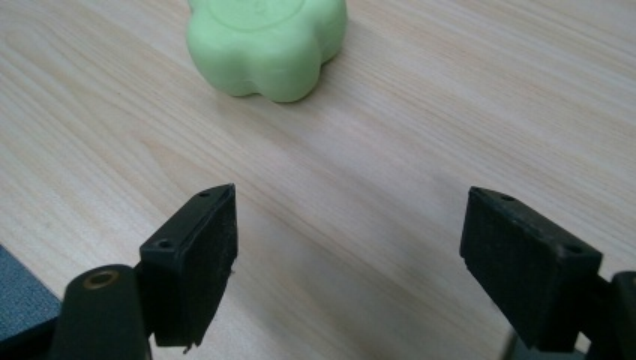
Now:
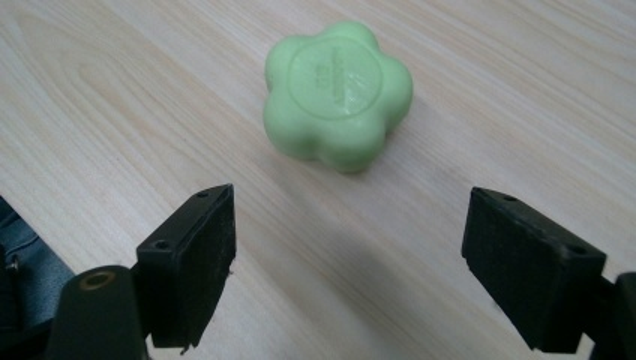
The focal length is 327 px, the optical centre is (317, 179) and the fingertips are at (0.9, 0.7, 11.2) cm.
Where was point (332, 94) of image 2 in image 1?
[254, 5]
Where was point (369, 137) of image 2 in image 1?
[296, 45]
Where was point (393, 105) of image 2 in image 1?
[322, 13]
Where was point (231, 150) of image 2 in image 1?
[168, 98]
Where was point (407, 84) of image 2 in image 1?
out of view
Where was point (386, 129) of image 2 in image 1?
[318, 43]
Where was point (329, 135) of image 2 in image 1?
[253, 49]
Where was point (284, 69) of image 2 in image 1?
out of view
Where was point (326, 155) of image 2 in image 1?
[256, 75]
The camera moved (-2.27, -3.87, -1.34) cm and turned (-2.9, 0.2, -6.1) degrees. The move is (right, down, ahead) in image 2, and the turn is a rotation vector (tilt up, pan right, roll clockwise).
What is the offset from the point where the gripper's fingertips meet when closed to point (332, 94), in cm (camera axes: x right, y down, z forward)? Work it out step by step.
Same point in image 1: (254, 5)
Lens distortion: small
With the camera's turn undone = (254, 5) rotated by (2.9, -0.2, 6.1) degrees = (271, -23)
Parallax in y = -23 − 94 = -117 px
Pixels from centre = -23 − 179 = -202 px
Depth = (focal length × move down − pixels from centre × move ahead) / parallax = (327 × (-3.87) − (-202) × (-1.34)) / (-117) = (-1265.49 − 270.68) / (-117) = -1536.17 / (-117) = 13.1 cm
Right of the camera = (x − centre x) × depth / focal length = (332 − 317) × 13.1 / 327 = 0.6 cm
Down from the camera = (y − centre y) × depth / focal length = (94 − 179) × 13.1 / 327 = -3.4 cm
Offset = (right, down, depth) − fingertips = (0.6, -3.4, 13.1) − (0.9, 0.7, 11.2) = (-0.3, -4.1, 1.9) cm
Between the fingers? no
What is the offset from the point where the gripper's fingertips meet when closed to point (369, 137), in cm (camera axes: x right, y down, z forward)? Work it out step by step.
Same point in image 1: (296, 45)
Lens distortion: small
With the camera's turn undone = (296, 45) rotated by (2.9, -0.2, 6.1) degrees = (310, 24)
Parallax in y = 24 − 137 = -113 px
Pixels from centre = 24 − 179 = -155 px
Depth = (focal length × move down − pixels from centre × move ahead) / parallax = (327 × (-3.87) − (-155) × (-1.34)) / (-113) = (-1265.49 − 207.7) / (-113) = -1473.19 / (-113) = 13.0 cm
Right of the camera = (x − centre x) × depth / focal length = (369 − 317) × 13.0 / 327 = 2.1 cm
Down from the camera = (y − centre y) × depth / focal length = (137 − 179) × 13.0 / 327 = -1.7 cm
Offset = (right, down, depth) − fingertips = (2.1, -1.7, 13.0) − (0.9, 0.7, 11.2) = (1.2, -2.4, 1.8) cm
Between the fingers? no
